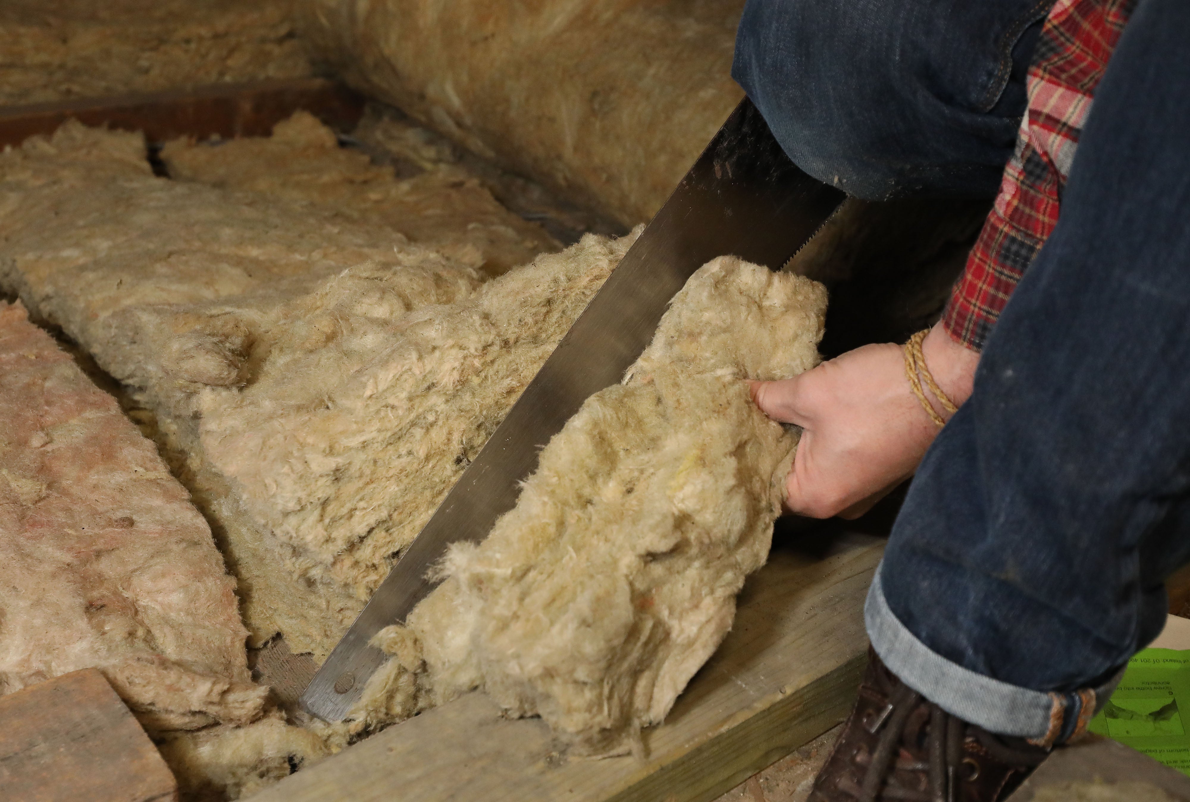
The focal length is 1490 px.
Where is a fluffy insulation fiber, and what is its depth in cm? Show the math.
Pixel: (624, 528)
Endpoints: (381, 718), (813, 282)
Apparent span = √((813 − 381)² + (718 − 282)²) = 614 px
Physical span ≈ 42.6 cm
Depth = focal length × physical span / apparent span = 1490 × 42.6 / 614 = 103.4 cm
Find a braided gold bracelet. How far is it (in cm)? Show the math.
Pixel: (925, 375)
Endpoints: (909, 338), (943, 425)
Apparent span = √((943 − 909)² + (425 − 338)²) = 93 px
Physical span ≈ 6.4 cm
Depth = focal length × physical span / apparent span = 1490 × 6.4 / 93 = 102.5 cm
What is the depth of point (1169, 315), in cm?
82.4
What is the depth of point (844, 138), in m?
1.081
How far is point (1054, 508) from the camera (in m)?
0.861
